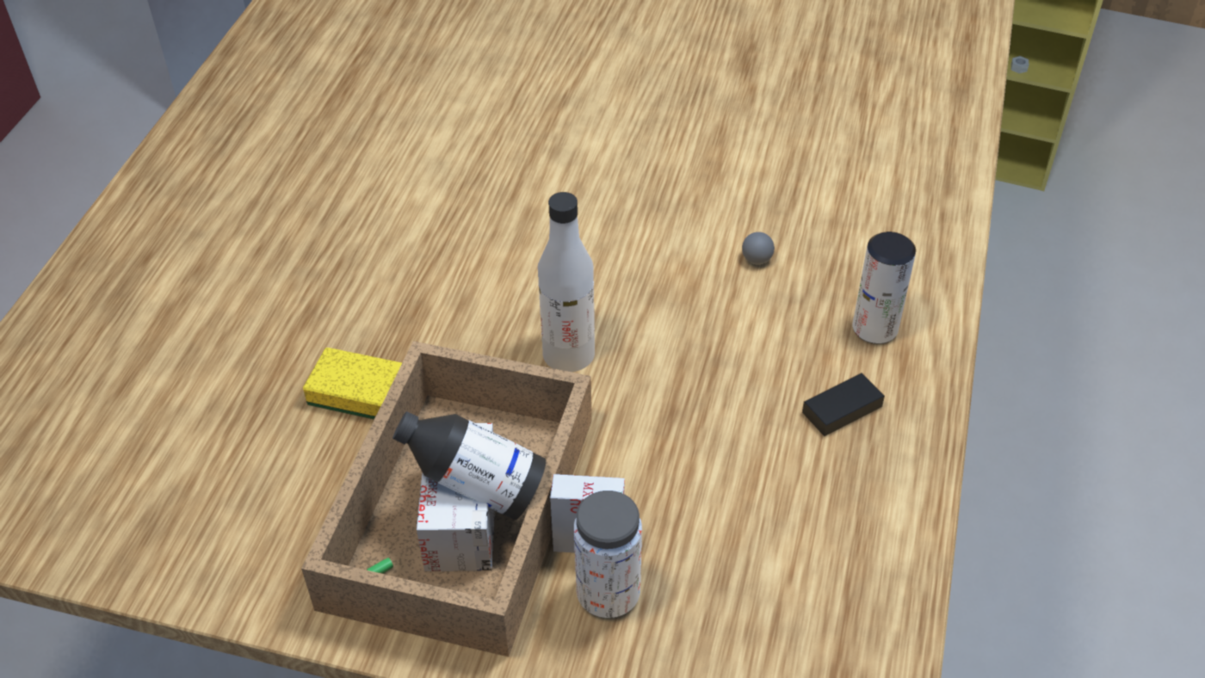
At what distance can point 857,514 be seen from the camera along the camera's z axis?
4.575 ft

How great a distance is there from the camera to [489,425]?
138.0 cm

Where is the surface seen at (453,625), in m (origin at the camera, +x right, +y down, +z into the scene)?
(-0.141, 0.270, 1.270)

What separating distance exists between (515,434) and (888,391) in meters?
0.418

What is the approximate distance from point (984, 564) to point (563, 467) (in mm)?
1167

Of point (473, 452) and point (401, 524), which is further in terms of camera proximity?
point (401, 524)

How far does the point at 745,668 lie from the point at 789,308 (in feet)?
1.578

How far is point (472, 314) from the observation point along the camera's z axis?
62.74 inches

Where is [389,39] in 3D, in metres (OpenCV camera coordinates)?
(-0.312, -0.439, 1.973)

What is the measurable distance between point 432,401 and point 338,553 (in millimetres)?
239

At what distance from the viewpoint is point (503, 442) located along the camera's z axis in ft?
4.309

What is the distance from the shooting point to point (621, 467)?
1438 mm

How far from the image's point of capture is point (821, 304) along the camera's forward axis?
1.601m

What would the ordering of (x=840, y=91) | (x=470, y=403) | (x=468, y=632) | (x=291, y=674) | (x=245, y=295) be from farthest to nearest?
(x=291, y=674), (x=840, y=91), (x=245, y=295), (x=470, y=403), (x=468, y=632)

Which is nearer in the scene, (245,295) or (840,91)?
(245,295)

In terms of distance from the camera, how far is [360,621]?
4.309 ft

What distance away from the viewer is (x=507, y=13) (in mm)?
2016

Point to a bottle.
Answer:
(566, 290)
